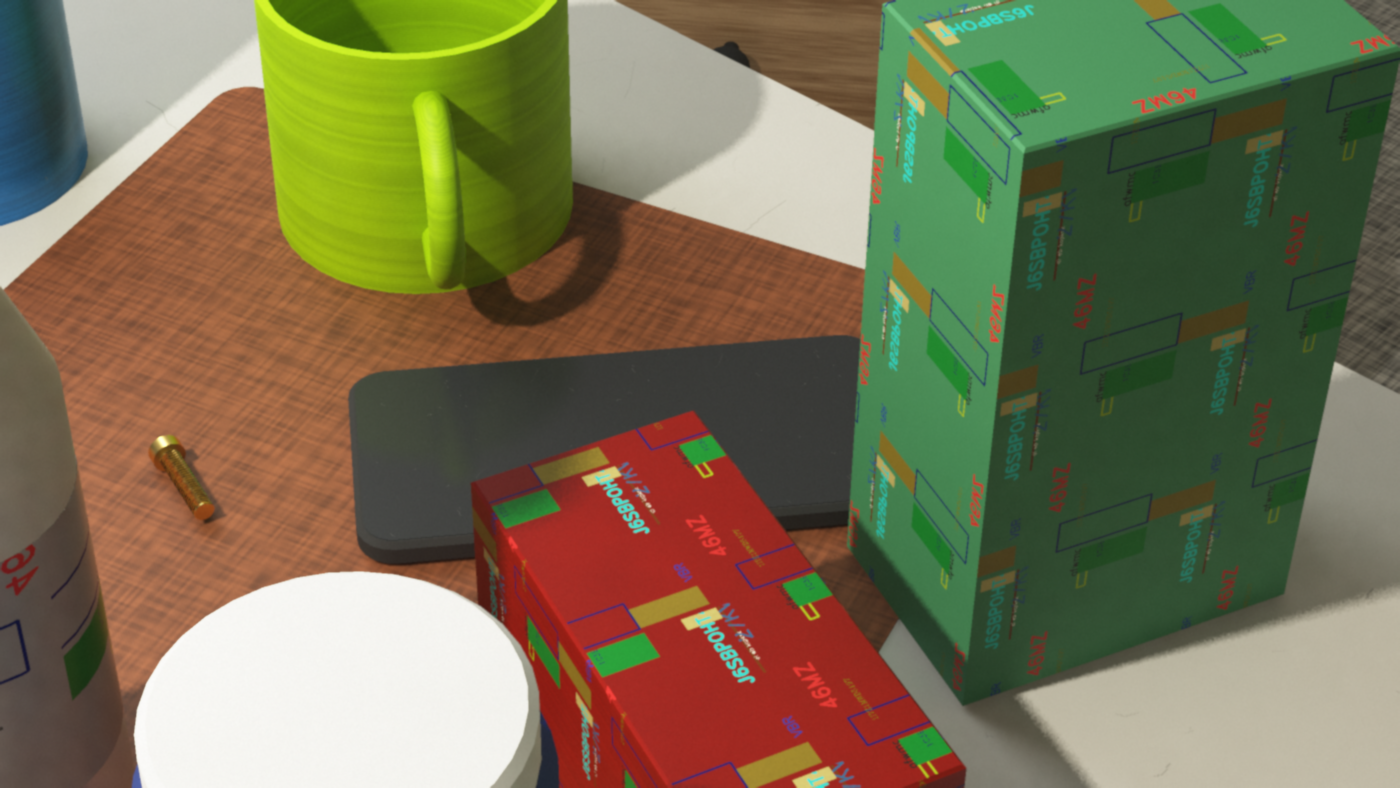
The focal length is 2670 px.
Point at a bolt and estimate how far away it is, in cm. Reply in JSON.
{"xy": [180, 474], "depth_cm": 72.3}
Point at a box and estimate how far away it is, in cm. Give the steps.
Location: (1101, 313)
Opposite edges: (861, 333), (1333, 364)
Span in pixels = √((1333 - 861)² + (364 - 333)²) = 473 px
True span ≈ 11.5 cm
Distance = focal length · true span / span in pixels = 2670 · 11.5 / 473 = 64.9 cm
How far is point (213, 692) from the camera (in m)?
0.474
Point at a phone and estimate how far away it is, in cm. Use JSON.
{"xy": [587, 400], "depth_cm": 74.6}
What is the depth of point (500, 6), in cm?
82.4
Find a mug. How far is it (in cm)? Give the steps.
Location: (418, 136)
Opposite edges: (271, 148), (570, 141)
Span in pixels = √((570 - 271)² + (148 - 141)²) = 299 px
True span ≈ 8.8 cm
Distance = focal length · true span / span in pixels = 2670 · 8.8 / 299 = 78.6 cm
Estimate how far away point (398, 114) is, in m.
0.752
